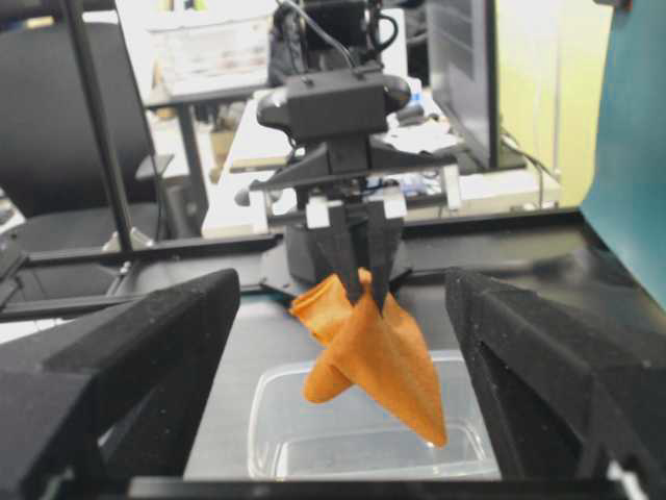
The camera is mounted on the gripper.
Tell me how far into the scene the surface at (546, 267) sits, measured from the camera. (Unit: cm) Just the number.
79
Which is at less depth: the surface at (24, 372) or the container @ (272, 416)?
surface at (24, 372)
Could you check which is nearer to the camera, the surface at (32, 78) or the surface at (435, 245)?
surface at (435, 245)
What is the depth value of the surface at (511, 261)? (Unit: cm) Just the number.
80
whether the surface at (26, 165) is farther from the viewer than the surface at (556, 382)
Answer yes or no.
yes
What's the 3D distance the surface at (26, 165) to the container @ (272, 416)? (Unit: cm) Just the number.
122
